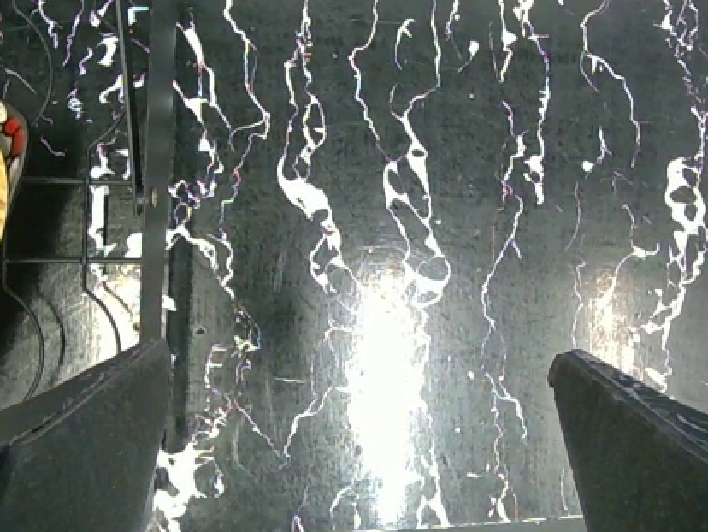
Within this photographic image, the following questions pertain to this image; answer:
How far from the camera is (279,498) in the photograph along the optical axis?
339 mm

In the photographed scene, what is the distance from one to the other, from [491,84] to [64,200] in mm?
227

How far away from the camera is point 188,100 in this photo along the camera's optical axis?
13.20 inches

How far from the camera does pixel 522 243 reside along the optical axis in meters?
0.36

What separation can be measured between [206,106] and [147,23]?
49mm

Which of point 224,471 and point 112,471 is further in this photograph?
point 224,471

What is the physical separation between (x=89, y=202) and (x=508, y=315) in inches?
8.73

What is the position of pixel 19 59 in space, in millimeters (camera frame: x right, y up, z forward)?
(-159, 99, 322)

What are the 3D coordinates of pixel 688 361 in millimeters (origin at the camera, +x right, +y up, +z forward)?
(193, -55, 376)

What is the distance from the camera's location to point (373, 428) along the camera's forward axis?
1.138 feet

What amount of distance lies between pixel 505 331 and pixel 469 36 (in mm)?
160

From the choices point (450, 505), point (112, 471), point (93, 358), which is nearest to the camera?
point (112, 471)

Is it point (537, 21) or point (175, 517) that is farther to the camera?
point (537, 21)

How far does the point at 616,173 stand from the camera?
1.215 ft

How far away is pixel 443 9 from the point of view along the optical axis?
1.169 feet

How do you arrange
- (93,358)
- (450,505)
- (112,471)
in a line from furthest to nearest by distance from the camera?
1. (450,505)
2. (93,358)
3. (112,471)

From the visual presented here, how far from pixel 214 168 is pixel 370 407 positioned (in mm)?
146

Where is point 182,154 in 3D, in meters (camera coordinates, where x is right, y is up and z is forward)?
(-0.085, 0.055, 0.334)

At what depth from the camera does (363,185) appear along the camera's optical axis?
34.8 cm

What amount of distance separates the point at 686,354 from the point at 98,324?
0.32 m

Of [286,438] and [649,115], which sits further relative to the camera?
[649,115]

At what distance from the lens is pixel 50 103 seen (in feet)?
1.06

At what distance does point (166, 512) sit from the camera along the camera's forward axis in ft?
1.08
